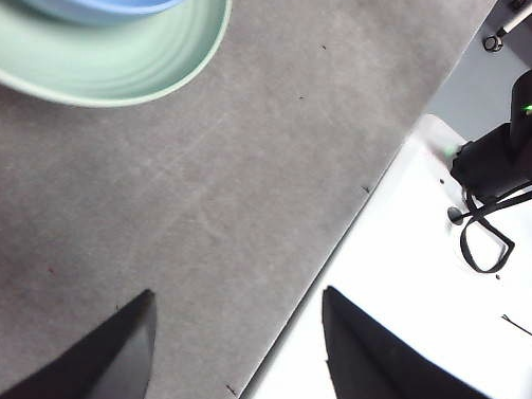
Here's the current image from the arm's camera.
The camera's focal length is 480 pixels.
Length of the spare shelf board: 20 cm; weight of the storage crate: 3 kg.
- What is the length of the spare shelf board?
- 20 cm
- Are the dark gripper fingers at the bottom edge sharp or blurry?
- Blurry
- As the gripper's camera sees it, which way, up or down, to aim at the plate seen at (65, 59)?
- up
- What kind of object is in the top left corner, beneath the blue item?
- A plate or shallow dish
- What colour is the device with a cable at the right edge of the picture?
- The device with the cable is black.
